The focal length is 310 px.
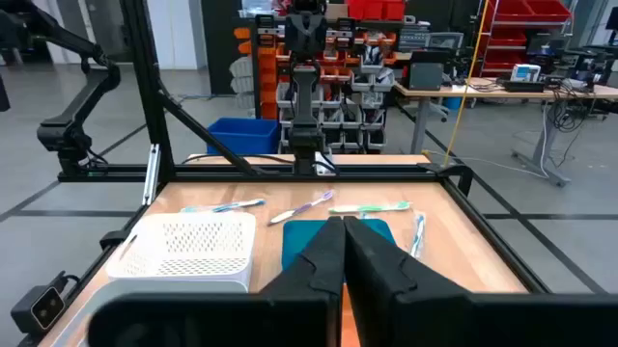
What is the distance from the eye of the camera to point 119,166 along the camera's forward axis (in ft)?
2.888

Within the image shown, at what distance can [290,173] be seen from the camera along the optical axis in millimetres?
853

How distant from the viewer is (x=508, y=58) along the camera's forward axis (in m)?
4.545

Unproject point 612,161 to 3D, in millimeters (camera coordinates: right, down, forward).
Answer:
(3041, -138, 3103)

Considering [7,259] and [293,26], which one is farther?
[7,259]

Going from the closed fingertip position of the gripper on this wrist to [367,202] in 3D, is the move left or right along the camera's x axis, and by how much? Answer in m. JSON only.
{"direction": "right", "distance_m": 0.128}

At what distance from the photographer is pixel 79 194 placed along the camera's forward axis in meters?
2.405

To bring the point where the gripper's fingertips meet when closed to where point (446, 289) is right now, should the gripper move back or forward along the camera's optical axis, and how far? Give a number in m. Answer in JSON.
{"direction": "back", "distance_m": 0.052}

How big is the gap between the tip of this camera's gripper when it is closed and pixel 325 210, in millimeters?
620

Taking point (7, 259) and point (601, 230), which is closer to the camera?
point (7, 259)

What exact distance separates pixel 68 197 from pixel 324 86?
7.037 feet

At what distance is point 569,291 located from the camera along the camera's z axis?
64.25 inches

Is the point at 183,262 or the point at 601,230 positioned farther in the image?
the point at 601,230

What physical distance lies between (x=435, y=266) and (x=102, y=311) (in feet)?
1.982

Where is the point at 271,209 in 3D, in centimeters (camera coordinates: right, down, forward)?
(-8.9, 8.0, 72.2)

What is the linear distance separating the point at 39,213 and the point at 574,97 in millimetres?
3967

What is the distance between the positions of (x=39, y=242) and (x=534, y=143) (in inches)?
183.10

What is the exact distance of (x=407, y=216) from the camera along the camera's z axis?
70.6 cm

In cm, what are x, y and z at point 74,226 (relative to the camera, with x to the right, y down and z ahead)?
(-155.1, 34.2, 202.9)

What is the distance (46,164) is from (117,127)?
2.936ft

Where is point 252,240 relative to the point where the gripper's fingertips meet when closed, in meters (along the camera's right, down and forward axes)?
(-0.106, 0.090, 0.408)

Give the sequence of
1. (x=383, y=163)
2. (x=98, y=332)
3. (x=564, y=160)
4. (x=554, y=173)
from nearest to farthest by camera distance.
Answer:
1. (x=98, y=332)
2. (x=383, y=163)
3. (x=554, y=173)
4. (x=564, y=160)

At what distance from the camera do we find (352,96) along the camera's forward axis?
8.238ft

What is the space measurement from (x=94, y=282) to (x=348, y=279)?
58.7 cm

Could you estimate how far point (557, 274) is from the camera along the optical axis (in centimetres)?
174.5

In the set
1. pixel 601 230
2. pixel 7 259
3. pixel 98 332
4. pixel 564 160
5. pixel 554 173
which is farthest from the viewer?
pixel 564 160

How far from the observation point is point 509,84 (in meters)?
2.470
